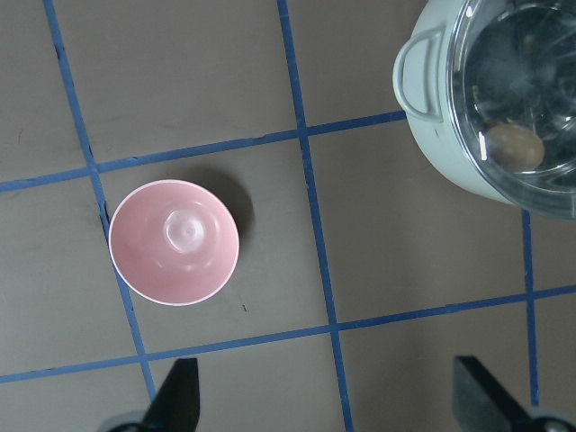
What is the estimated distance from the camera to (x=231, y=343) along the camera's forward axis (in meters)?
0.512

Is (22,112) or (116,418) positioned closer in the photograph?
(22,112)

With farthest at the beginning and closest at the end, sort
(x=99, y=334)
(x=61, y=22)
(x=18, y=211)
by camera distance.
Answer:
(x=99, y=334), (x=18, y=211), (x=61, y=22)

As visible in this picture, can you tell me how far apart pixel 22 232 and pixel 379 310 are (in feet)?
1.411

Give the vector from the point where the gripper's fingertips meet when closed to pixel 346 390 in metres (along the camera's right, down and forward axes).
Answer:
(0.058, 0.163, 0.365)

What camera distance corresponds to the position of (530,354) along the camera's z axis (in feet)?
1.690

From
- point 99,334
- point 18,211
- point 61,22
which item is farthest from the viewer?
point 99,334

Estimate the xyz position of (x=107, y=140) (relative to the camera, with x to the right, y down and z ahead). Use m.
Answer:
(-0.204, -0.082, 0.460)

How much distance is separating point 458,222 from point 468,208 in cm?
2.0

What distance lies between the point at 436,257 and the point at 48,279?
0.461 meters

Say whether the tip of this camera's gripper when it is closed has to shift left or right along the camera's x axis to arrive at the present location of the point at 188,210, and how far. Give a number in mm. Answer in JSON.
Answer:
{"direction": "left", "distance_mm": 128}

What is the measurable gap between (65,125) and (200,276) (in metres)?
0.223

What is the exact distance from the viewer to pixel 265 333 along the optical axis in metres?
0.509

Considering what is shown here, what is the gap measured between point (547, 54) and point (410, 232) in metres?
0.223

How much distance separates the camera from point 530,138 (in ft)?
1.341

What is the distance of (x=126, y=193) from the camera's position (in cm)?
47.3

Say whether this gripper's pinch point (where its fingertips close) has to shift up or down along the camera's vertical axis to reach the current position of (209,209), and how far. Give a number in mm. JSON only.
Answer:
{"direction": "up", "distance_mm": 65}

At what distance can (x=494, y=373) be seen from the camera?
20.50 inches

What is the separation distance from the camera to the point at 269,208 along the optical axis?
476 mm

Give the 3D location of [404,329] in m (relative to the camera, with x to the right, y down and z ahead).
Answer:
(0.137, 0.140, 0.508)

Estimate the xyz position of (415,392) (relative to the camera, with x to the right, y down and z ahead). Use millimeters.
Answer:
(156, 225, 526)

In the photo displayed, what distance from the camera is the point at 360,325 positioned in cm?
50.7

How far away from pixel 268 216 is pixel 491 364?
0.335 meters

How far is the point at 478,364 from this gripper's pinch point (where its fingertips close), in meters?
0.056

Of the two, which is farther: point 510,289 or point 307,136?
point 510,289

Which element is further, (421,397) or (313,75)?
(421,397)

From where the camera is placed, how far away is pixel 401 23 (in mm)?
434
